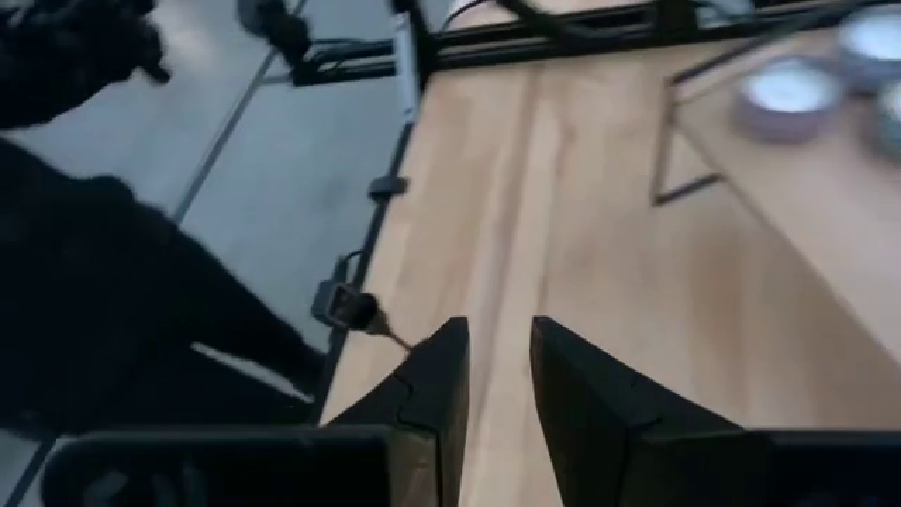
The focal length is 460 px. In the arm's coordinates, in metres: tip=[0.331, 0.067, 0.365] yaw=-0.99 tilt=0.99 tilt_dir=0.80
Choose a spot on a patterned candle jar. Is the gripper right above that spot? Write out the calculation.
Patterned candle jar: at (790, 92)
Spot straight below the gripper: (599, 496)
Offset right in the image ≈ 0.188 m
Offset up in the image ≈ 0.234 m
Image right, in the arm's axes = (cos(yaw), sin(yaw)) = (cos(-0.99), sin(-0.99)) = (0.549, -0.836)
Image up, in the arm's axes = (-sin(yaw), cos(yaw)) = (0.836, 0.549)
Move = offset right × image right + offset up × image up = 0.188 × (0.549, -0.836) + 0.234 × (0.836, 0.549) = (0.299, -0.029) m
New position = tip + move = (0.331, 0.067) + (0.299, -0.029) = (0.630, 0.038) m
Length of the move = √(0.299² + (-0.029)²) = 0.300 m
Lined up (within 0.02 m)? 0.300 ≥ 0.02, so no
